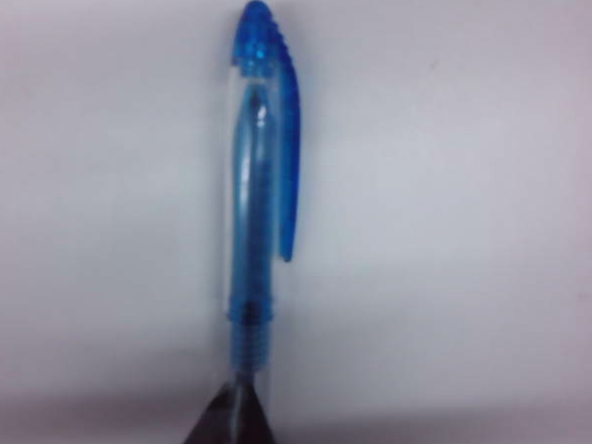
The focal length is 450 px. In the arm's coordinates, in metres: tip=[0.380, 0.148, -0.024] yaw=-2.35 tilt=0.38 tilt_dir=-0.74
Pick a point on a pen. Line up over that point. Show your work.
Pen: pixel (252, 181)
Where the gripper would land: (248, 350)
Offset right in the image: about 0.002 m
Offset up in the image: about 0.044 m
Image right, in the arm's axes = (cos(yaw), sin(yaw)) = (cos(-2.35), sin(-2.35)) = (-0.703, -0.711)
Image up, in the arm's axes = (-sin(yaw), cos(yaw)) = (0.711, -0.703)
Move = offset right * image right + offset up * image up = 0.002 * (-0.703, -0.711) + 0.044 * (0.711, -0.703) = (0.030, -0.032) m
Goal = tip + move = (0.380, 0.148) + (0.030, -0.032) = (0.410, 0.116) m
Distance to move = sqrt(0.030^2 + (-0.032)^2) = 0.044 m
Lined up before moving (within 0.02 m)? 0.044 >= 0.02, so no
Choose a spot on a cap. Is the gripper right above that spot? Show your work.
Cap: pixel (260, 131)
Where the gripper would land: (248, 350)
Offset right in the image: about 0.003 m
Offset up in the image: about 0.055 m
Image right, in the arm's axes = (cos(yaw), sin(yaw)) = (cos(-2.35), sin(-2.35)) = (-0.703, -0.711)
Image up, in the arm's axes = (-sin(yaw), cos(yaw)) = (0.711, -0.703)
Move = offset right * image right + offset up * image up = 0.003 * (-0.703, -0.711) + 0.055 * (0.711, -0.703) = (0.037, -0.041) m
Goal = tip + move = (0.380, 0.148) + (0.037, -0.041) = (0.417, 0.107) m
Distance to move = sqrt(0.037^2 + (-0.041)^2) = 0.055 m
Lined up (within 0.02 m)? 0.055 >= 0.02, so no
